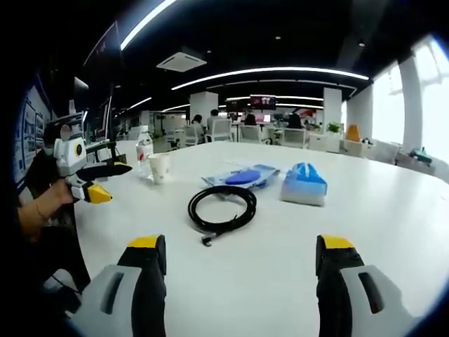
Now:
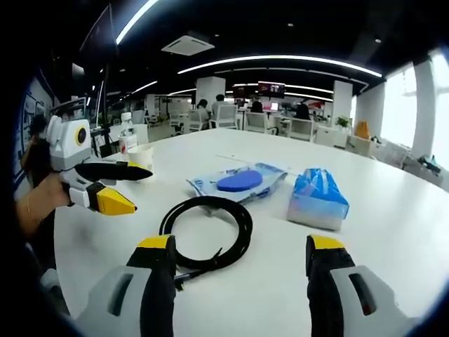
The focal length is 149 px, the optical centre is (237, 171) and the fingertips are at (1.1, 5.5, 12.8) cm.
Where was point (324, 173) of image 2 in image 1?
[307, 165]
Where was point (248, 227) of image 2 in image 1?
[253, 202]
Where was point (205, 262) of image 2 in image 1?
[225, 224]
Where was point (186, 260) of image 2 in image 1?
[210, 225]
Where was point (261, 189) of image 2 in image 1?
[260, 181]
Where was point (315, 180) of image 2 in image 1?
[300, 169]
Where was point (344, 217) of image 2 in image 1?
[324, 193]
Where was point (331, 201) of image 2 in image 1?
[312, 182]
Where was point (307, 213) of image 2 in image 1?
[296, 193]
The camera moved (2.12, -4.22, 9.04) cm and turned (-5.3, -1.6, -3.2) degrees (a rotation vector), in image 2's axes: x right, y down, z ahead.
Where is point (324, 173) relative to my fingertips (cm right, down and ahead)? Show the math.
In image 1: (307, 165)
Lens distortion: significant, but it mostly cancels in the depth
Without the rotation = (307, 165) rotated by (5.3, 1.6, 3.2) degrees = (313, 155)
Parallax in y = 155 − 173 = -18 px
Pixels from centre = 155 − 171 = -16 px
Depth = (focal length × move down − pixels from centre × move ahead) / parallax = (149 × (-4.22) − (-16) × 9.04) / (-18) = (-628.78 − (-144.64)) / (-18) = -484.14 / (-18) = 26.9 cm
Right of the camera ≈ 17.9 cm
Down from the camera ≈ 0.4 cm
From the fingertips = (right, down, depth) − fingertips = (17.9, 0.4, 26.9) − (1.1, 5.5, 12.8) = (16.8, -5.1, 14.1) cm
Would the fingertips close on that exact spot? no
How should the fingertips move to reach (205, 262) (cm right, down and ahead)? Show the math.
In image 1: (225, 224)
Lens distortion: too large to triangulate
Depth by eye ≈ 14.3 cm
Right of the camera ≈ -3.7 cm
Down from the camera ≈ 10.3 cm
From the fingertips = (right, down, depth) − fingertips = (-3.7, 10.3, 14.3) − (1.1, 5.5, 12.8) = (-4.8, 4.8, 1.5) cm
Would the fingertips close on that exact spot? no
